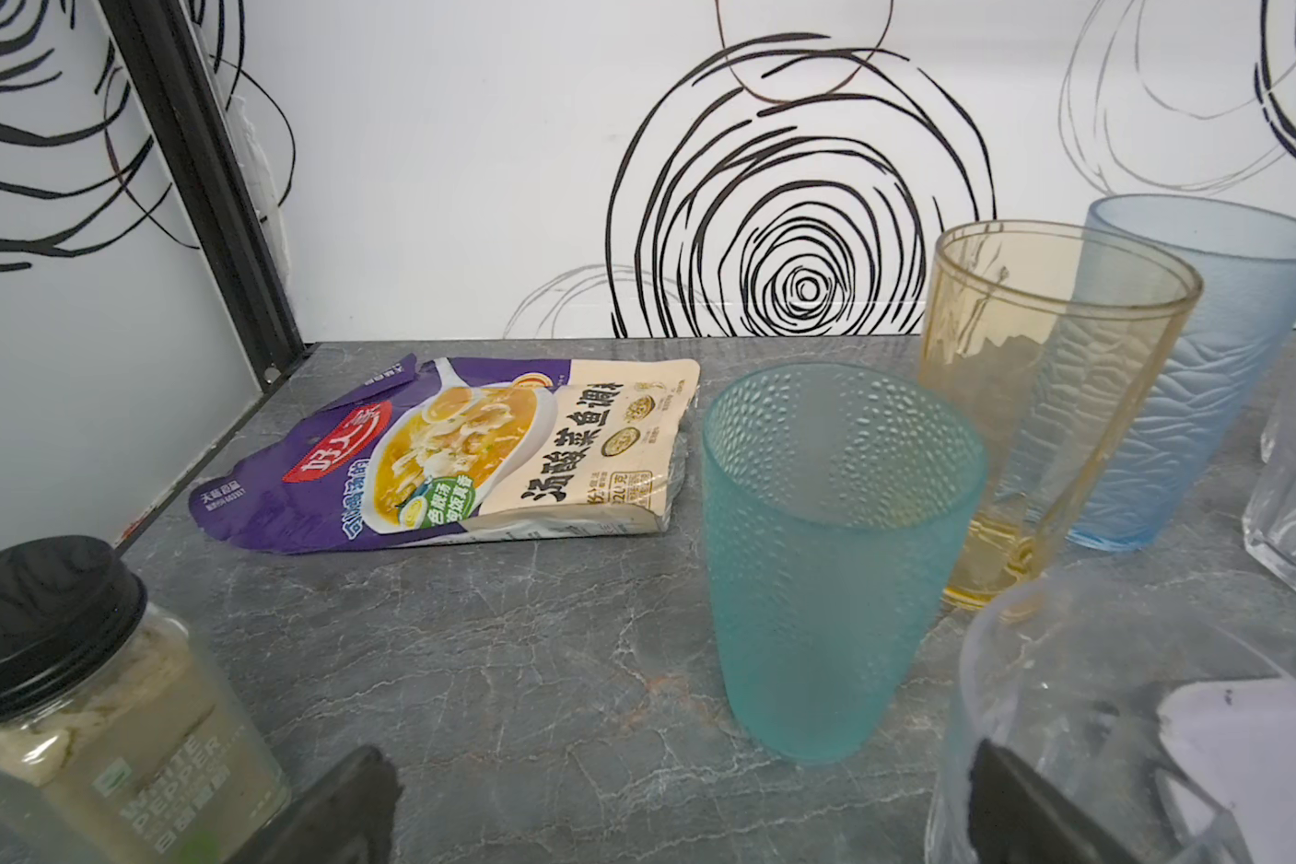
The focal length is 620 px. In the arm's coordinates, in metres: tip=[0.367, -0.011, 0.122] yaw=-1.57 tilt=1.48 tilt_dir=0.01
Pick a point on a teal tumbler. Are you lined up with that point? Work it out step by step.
Teal tumbler: pixel (833, 604)
Going straight down, the gripper lands: below the picture
Error right in the picture ≈ 0.039 m
Error up in the picture ≈ 0.060 m
Picture right, in the arm's axes = (cos(yaw), sin(yaw)) = (cos(-1.57), sin(-1.57)) = (0.001, -1.000)
Picture up, in the arm's axes = (-sin(yaw), cos(yaw)) = (1.000, 0.001)
Move = error right × picture right + error up × picture up = 0.039 × (0.001, -1.000) + 0.060 × (1.000, 0.001) = (0.060, -0.039) m
New position = tip + move = (0.367, -0.011) + (0.060, -0.039) = (0.427, -0.050) m
Length of the move = √(0.060² + (-0.039)²) = 0.072 m
Lined up (within 0.02 m)? 0.072 ≥ 0.02, so no
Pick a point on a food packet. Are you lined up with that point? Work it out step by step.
Food packet: pixel (471, 447)
Going straight down, the gripper lands: below the picture
Error right in the picture ≈ -0.114 m
Error up in the picture ≈ 0.216 m
Picture right, in the arm's axes = (cos(yaw), sin(yaw)) = (cos(-1.57), sin(-1.57)) = (0.001, -1.000)
Picture up, in the arm's axes = (-sin(yaw), cos(yaw)) = (1.000, 0.001)
Move = error right × picture right + error up × picture up = -0.114 × (0.001, -1.000) + 0.216 × (1.000, 0.001) = (0.216, 0.114) m
New position = tip + move = (0.367, -0.011) + (0.216, 0.114) = (0.583, 0.103) m
Length of the move = √(0.216² + 0.114²) = 0.244 m
Lined up (within 0.02 m)? 0.244 ≥ 0.02, so no
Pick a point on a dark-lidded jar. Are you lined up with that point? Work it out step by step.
Dark-lidded jar: pixel (59, 693)
Going straight down, the gripper lands: below the picture
Error right in the picture ≈ -0.139 m
Error up in the picture ≈ 0.031 m
Picture right, in the arm's axes = (cos(yaw), sin(yaw)) = (cos(-1.57), sin(-1.57)) = (0.001, -1.000)
Picture up, in the arm's axes = (-sin(yaw), cos(yaw)) = (1.000, 0.001)
Move = error right × picture right + error up × picture up = -0.139 × (0.001, -1.000) + 0.031 × (1.000, 0.001) = (0.031, 0.139) m
New position = tip + move = (0.367, -0.011) + (0.031, 0.139) = (0.398, 0.128) m
Length of the move = √(0.031² + 0.139²) = 0.142 m
Lined up (within 0.02 m)? 0.142 ≥ 0.02, so no
